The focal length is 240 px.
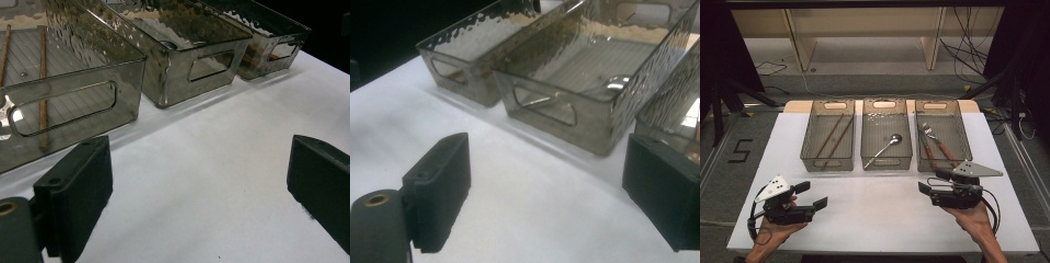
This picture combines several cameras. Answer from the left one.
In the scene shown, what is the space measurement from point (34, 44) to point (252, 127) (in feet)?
1.053

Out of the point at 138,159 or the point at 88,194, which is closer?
the point at 88,194

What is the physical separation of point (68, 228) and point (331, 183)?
80mm

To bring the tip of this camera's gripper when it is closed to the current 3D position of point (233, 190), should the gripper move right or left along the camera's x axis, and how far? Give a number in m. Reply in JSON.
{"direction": "right", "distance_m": 0.043}

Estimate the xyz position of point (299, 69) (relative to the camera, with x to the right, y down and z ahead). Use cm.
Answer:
(25.8, -12.7, 47.8)

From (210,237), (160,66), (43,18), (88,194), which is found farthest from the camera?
(43,18)

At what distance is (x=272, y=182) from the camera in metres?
0.241

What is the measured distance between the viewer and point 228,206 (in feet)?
0.692

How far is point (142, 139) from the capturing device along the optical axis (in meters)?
0.249

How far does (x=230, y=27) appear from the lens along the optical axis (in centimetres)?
34.5

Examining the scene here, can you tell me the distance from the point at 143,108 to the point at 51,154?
0.113 metres

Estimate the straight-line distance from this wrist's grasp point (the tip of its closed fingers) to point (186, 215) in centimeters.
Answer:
10.4

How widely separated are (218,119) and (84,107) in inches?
6.25

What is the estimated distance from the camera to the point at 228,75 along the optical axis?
346 millimetres

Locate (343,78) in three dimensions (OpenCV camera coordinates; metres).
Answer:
(0.359, -0.114, 0.494)

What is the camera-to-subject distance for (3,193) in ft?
0.591

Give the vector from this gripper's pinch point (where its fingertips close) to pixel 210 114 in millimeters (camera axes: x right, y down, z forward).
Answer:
(33, -29, 191)

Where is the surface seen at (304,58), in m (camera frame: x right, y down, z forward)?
(0.297, -0.167, 0.532)

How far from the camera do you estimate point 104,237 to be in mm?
172

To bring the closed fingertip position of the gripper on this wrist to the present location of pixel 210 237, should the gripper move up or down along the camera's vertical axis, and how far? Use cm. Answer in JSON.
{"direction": "down", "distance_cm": 7.6}

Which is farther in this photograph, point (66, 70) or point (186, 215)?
point (66, 70)

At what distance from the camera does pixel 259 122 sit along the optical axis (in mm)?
315

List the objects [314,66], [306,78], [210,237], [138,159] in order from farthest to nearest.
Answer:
[314,66]
[306,78]
[138,159]
[210,237]

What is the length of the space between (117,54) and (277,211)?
224mm

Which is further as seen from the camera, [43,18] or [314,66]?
[314,66]

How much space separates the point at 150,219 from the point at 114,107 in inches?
4.26

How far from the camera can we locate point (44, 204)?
0.213ft
